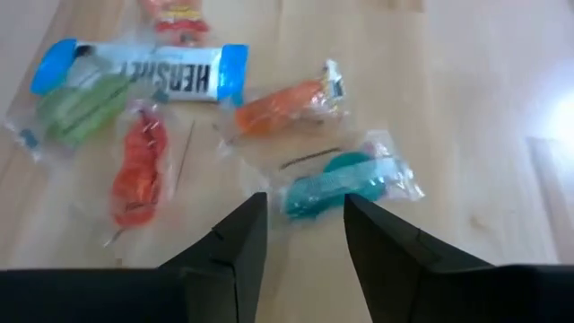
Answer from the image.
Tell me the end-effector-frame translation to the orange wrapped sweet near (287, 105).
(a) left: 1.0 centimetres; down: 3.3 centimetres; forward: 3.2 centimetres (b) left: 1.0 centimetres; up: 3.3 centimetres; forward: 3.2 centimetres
b

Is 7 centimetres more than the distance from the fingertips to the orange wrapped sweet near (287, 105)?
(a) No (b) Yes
b

